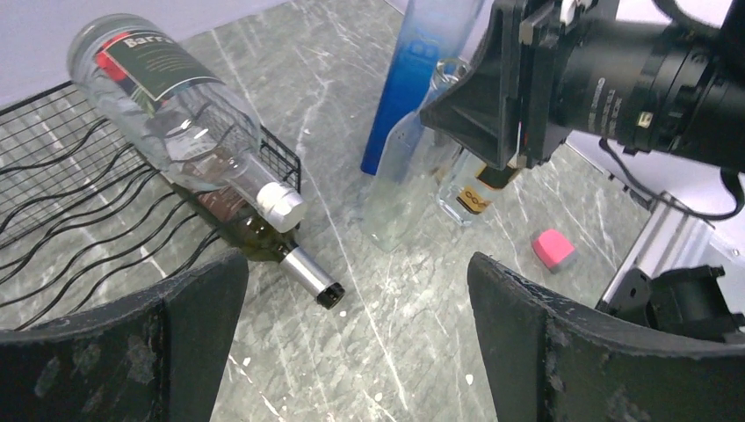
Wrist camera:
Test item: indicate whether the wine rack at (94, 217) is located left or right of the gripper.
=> left
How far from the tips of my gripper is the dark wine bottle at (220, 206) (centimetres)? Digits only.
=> 27.8
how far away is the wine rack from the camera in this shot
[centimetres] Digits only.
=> 42.8
